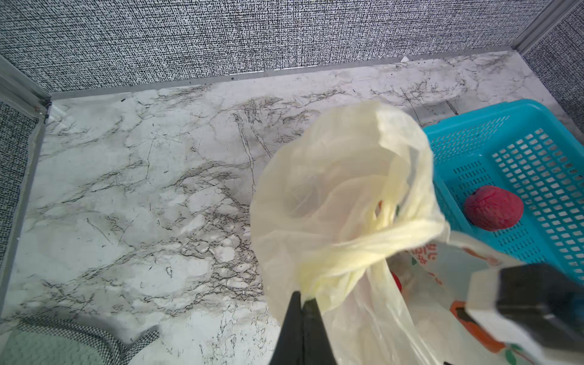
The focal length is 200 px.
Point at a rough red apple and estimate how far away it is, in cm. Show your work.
Position in the image: (492, 208)
Endpoints: (485, 229), (501, 188)
Span in the image = √((501 − 485)² + (229 − 188)²) = 44 px
Physical span ≈ 6.7 cm
Depth = focal length × physical span ÷ span in the image = 200 × 6.7 ÷ 44 = 30.5 cm
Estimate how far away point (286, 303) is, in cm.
13.5
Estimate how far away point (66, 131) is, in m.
0.357
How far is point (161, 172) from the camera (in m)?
0.347
